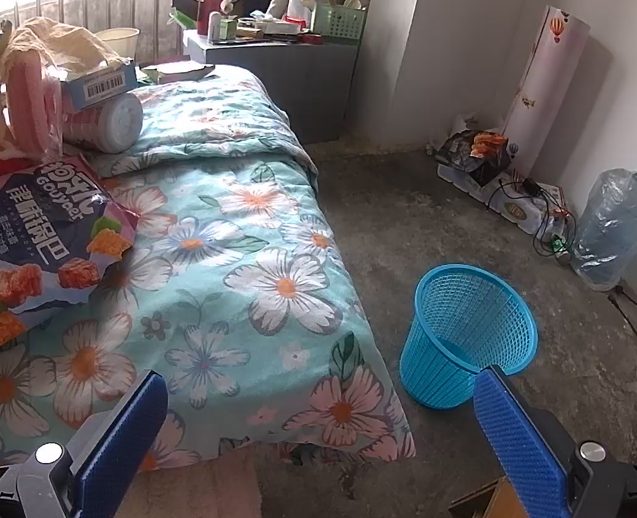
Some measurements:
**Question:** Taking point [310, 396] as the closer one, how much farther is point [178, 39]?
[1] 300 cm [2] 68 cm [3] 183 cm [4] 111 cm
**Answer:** [3] 183 cm

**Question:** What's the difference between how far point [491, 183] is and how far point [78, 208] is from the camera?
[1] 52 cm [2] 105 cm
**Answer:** [2] 105 cm

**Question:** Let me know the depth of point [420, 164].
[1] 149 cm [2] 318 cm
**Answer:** [1] 149 cm

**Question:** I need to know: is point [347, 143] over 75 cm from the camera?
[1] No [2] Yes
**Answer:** [2] Yes

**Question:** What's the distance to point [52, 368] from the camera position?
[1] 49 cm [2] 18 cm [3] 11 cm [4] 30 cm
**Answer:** [2] 18 cm

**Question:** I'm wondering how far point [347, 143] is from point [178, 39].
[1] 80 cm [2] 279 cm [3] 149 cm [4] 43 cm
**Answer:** [3] 149 cm

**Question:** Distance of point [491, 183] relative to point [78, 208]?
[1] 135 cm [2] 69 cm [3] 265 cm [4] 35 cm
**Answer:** [1] 135 cm

